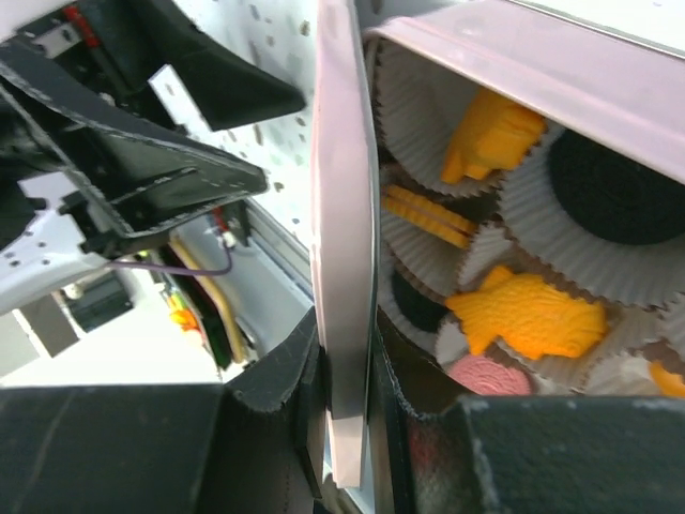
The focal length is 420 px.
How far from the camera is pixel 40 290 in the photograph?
446 mm

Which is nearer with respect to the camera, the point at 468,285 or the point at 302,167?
the point at 468,285

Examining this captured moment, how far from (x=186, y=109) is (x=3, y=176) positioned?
238 mm

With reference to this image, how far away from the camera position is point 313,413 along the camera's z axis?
0.250ft

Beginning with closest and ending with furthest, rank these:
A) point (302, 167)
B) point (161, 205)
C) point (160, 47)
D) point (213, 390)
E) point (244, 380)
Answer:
point (213, 390), point (244, 380), point (161, 205), point (160, 47), point (302, 167)

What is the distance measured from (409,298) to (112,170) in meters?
0.174

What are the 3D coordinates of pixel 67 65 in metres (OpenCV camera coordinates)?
(-0.153, -0.107, 0.225)

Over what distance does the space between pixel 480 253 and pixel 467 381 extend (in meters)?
0.087

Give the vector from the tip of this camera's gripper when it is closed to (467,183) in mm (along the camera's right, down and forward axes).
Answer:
(46, -49, 12)

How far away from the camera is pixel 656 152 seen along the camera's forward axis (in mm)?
83

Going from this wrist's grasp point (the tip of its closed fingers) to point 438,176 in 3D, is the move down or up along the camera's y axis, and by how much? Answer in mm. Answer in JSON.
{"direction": "up", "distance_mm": 54}

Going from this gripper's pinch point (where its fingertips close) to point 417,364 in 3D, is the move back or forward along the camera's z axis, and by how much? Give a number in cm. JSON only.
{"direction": "back", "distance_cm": 5.9}

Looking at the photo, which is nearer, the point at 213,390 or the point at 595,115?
the point at 213,390

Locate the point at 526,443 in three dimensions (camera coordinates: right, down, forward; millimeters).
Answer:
(13, 13, 31)

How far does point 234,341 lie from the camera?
81.8cm

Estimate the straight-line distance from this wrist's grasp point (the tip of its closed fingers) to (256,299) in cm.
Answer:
49.3

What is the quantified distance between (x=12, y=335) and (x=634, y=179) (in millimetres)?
3232

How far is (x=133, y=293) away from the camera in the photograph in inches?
115.87

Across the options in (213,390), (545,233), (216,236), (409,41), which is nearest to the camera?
(213,390)

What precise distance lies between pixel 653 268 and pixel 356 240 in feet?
0.349

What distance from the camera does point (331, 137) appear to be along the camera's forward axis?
9.1 cm

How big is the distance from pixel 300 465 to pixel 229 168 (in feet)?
0.563

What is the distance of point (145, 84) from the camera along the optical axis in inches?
9.95

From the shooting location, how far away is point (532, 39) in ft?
0.391

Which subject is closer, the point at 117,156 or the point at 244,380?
the point at 244,380

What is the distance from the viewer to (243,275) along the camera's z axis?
0.612m

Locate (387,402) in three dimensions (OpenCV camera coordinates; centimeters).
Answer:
(0.6, 2.2, 6.7)
